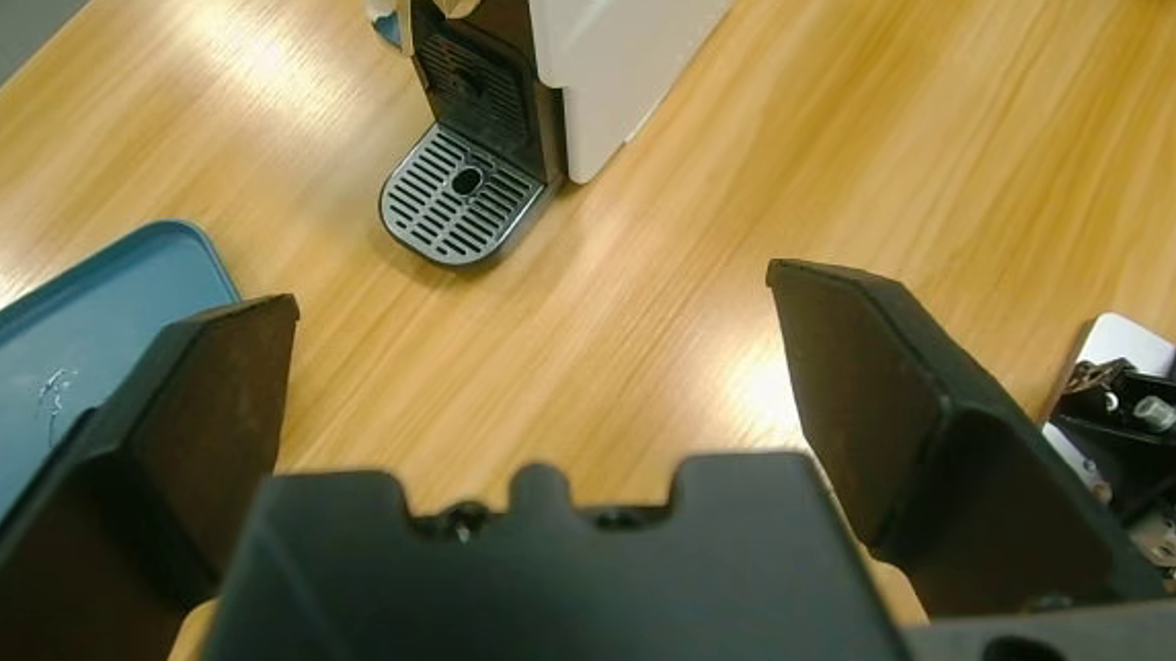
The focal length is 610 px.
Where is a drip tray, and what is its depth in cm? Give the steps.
Position in the image: (454, 202)
Endpoints: (423, 255), (487, 150)
Size in the image = √((487 - 423)² + (255 - 150)²) = 123 px
Physical size ≈ 7.5 cm
Depth = focal length × physical size / size in the image = 610 × 7.5 / 123 = 37.2 cm
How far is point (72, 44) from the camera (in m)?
0.46
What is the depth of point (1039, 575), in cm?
6.5
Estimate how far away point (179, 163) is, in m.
0.41
